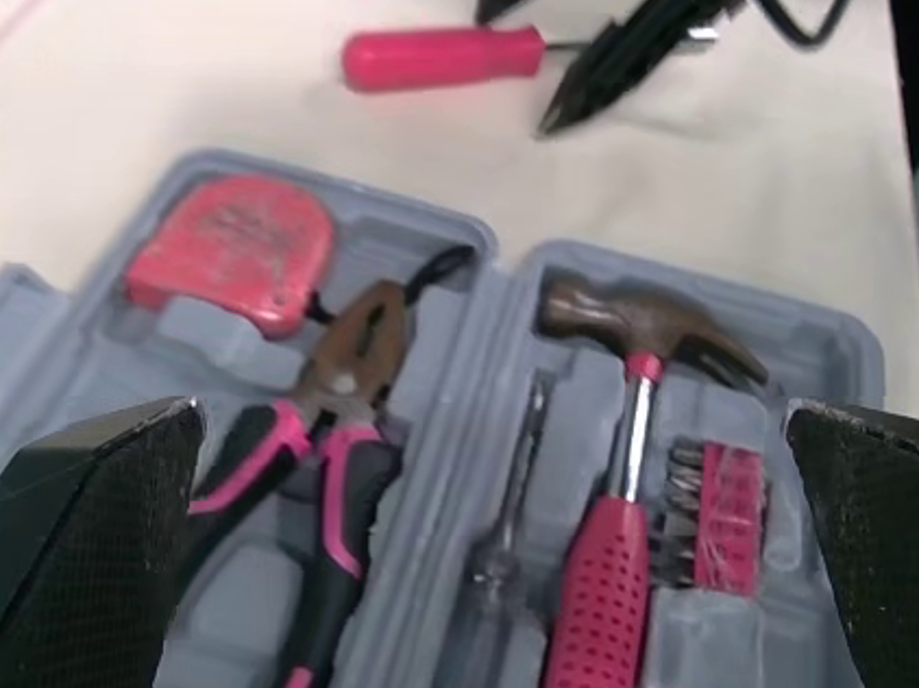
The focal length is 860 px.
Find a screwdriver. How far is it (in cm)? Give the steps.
Location: (491, 595)
Endpoints: (460, 592), (518, 609)
Apparent size = sqrt((518 - 460)**2 + (609 - 592)**2) = 60 px
True size ~ 1.6 cm
Distance = focal length * true size / apparent size = 860 * 1.6 / 60 = 22.9 cm
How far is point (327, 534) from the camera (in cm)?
22.6
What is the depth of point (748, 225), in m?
0.33
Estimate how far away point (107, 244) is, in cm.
30.7
